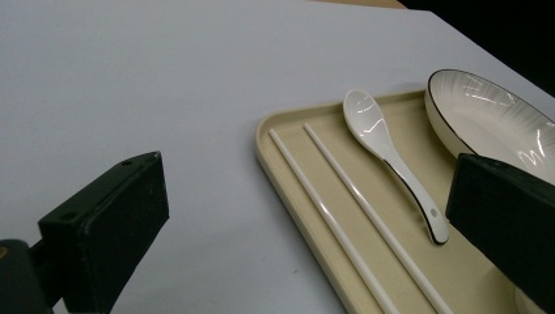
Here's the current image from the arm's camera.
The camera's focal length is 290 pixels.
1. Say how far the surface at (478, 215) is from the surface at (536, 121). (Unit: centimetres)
34.2
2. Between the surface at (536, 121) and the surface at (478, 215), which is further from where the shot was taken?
surface at (536, 121)
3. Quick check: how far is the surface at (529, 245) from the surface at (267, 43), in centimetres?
28.3
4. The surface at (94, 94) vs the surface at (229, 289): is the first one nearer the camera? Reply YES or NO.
NO.
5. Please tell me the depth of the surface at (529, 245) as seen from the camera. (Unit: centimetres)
6.6
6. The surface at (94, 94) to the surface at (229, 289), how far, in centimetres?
15.3
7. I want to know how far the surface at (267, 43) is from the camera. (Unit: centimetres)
30.1
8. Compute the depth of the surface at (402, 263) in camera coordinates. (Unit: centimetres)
17.6
